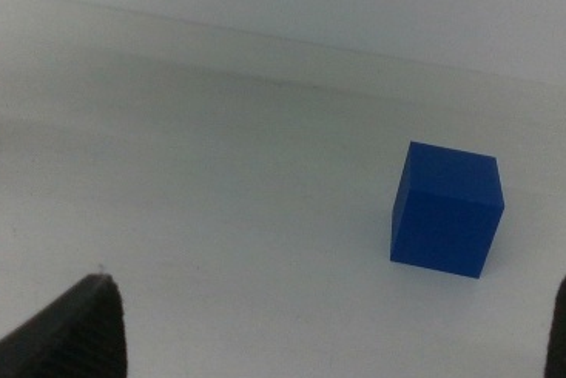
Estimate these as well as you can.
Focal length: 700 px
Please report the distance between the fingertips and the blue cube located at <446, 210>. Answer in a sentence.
Distance from the claw tips to the blue cube located at <446, 210> is estimated at 25.2cm.
